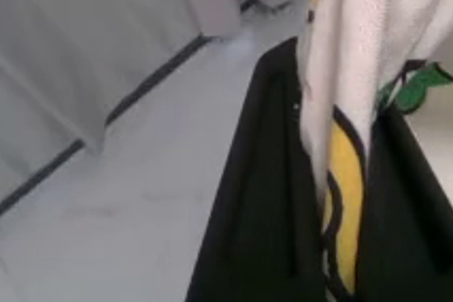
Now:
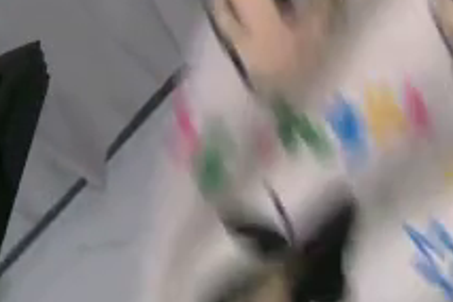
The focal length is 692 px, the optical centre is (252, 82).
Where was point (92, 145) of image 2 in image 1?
[94, 109]
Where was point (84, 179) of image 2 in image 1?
[81, 141]
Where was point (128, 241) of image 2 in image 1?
[119, 210]
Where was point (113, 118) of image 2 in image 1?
[119, 84]
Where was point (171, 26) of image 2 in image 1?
out of view
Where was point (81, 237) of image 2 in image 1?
[73, 200]
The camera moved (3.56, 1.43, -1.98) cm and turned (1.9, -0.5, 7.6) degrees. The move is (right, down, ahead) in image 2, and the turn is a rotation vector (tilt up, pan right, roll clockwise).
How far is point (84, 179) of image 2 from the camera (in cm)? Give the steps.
In image 1: (81, 141)
Lens distortion: small
Without the rotation = (81, 141) rotated by (-1.9, 0.5, -7.6) degrees = (98, 186)
Disparity in x = 98 - 84 = 14 px
Pixels from centre = 98 - 252 = -154 px
Depth = (focal length × move right - pixels from centre × move ahead) / disparity = (692 × 3.56 - (-154) × (-1.98)) / 14 = (2463.52 - 304.92) / 14 = 2158.6 / 14 = 154.2 cm
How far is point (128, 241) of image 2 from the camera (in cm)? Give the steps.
In image 1: (119, 210)
Lens distortion: small
Without the rotation = (119, 210) rotated by (-1.9, 0.5, -7.6) degrees = (144, 250)
Disparity in x = 144 - 128 = 16 px
Pixels from centre = 144 - 252 = -108 px
Depth = (focal length × move right - pixels from centre × move ahead) / disparity = (692 × 3.56 - (-108) × (-1.98)) / 16 = (2463.52 - 213.84) / 16 = 2249.68 / 16 = 140.6 cm
